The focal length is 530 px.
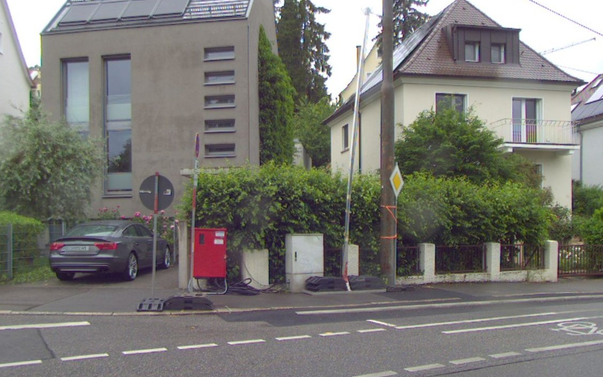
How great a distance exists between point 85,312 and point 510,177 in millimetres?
15934

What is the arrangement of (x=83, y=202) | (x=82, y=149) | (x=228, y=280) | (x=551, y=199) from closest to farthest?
(x=228, y=280) → (x=82, y=149) → (x=83, y=202) → (x=551, y=199)

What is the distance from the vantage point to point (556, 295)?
12.1 m

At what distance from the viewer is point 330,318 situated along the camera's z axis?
8196 millimetres

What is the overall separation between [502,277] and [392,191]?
4.76 metres

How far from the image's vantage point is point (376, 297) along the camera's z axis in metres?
10.3

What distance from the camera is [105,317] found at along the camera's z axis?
25.3ft

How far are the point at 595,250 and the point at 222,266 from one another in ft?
45.6

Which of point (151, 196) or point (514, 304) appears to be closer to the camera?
point (151, 196)

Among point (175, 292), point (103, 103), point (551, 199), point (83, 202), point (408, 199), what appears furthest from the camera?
point (551, 199)

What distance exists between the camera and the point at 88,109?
18887 millimetres

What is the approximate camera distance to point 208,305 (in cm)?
874

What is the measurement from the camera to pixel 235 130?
1843cm

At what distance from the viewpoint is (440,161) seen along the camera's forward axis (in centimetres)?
1867

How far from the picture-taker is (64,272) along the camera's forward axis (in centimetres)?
1191

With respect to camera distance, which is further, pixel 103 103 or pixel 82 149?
pixel 103 103

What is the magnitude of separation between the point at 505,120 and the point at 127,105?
17181 mm

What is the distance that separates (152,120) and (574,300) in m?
14.0

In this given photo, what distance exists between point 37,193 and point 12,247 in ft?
6.45

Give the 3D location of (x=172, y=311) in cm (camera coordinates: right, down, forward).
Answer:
(-213, 194, 842)

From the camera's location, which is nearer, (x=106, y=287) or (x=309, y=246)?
(x=106, y=287)

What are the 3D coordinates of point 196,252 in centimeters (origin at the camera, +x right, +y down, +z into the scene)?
(-212, 124, 1048)

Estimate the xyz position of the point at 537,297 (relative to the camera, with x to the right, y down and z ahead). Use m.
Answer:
(5.04, 2.27, 11.64)
